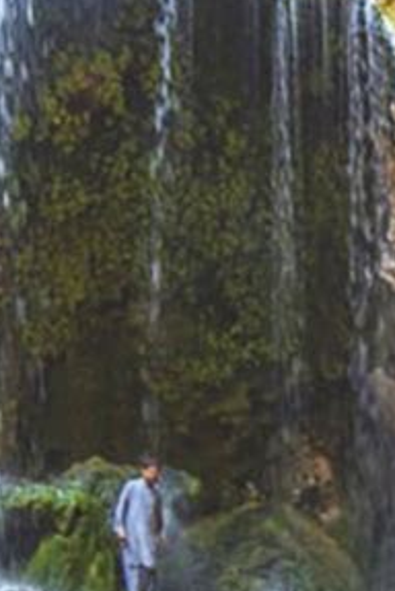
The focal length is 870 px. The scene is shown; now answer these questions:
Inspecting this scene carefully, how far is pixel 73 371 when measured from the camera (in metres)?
9.42

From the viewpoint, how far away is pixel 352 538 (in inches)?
382

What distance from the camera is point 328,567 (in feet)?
28.0

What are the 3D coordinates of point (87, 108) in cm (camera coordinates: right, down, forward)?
(-110, -184, 930)

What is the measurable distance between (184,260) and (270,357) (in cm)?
149

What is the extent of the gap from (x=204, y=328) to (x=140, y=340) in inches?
28.9

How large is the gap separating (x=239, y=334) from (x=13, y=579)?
4.35 m

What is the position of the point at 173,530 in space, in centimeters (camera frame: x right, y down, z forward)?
(-25, 240, 872)

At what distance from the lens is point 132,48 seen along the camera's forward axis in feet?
30.6

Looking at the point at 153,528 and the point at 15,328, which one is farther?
the point at 15,328

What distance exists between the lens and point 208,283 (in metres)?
9.88

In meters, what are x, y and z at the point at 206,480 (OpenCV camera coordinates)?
(0.10, 2.11, 9.76)

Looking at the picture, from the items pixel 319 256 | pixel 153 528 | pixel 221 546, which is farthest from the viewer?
pixel 319 256

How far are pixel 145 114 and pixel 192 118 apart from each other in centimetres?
51

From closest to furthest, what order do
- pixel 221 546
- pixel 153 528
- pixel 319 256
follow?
pixel 153 528 → pixel 221 546 → pixel 319 256

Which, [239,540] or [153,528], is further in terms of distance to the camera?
[239,540]

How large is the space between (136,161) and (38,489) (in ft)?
13.2

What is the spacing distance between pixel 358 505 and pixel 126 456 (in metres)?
2.83

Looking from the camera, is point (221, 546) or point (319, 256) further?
point (319, 256)

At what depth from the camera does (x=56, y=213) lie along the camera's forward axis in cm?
930

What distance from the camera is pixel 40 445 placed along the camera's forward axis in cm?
905

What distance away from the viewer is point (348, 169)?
10260 mm

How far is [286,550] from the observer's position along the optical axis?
8552 mm
